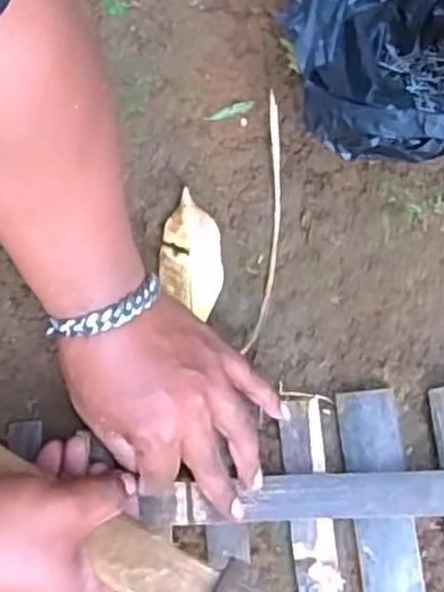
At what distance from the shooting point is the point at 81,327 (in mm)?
425

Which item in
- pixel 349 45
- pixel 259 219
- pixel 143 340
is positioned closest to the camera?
pixel 143 340

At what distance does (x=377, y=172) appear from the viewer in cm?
54.0

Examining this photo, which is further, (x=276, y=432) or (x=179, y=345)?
(x=276, y=432)

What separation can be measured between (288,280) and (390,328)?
77 mm

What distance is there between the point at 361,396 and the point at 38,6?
34.7 centimetres

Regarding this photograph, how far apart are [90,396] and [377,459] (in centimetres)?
19.7

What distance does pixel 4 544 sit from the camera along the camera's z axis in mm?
414

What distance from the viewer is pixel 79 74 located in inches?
11.54

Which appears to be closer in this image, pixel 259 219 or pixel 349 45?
pixel 349 45

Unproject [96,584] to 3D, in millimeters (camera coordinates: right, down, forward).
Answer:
(-70, 156, 451)

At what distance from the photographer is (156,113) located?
1.812 ft

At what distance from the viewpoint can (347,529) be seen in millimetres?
511

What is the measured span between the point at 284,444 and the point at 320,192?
0.175 m

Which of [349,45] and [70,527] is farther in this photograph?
[349,45]

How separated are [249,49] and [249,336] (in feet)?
0.721

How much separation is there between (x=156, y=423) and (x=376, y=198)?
23.3cm

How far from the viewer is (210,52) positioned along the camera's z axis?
0.556 m

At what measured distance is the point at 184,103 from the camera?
0.552 metres

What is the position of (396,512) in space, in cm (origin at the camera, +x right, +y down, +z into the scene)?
(10.8, 13.0, 49.6)

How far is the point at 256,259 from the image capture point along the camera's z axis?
1.763ft

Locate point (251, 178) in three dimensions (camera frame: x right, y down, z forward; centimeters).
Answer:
(2.2, -8.8, 54.6)

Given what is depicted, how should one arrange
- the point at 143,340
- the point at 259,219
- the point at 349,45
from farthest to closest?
1. the point at 259,219
2. the point at 349,45
3. the point at 143,340
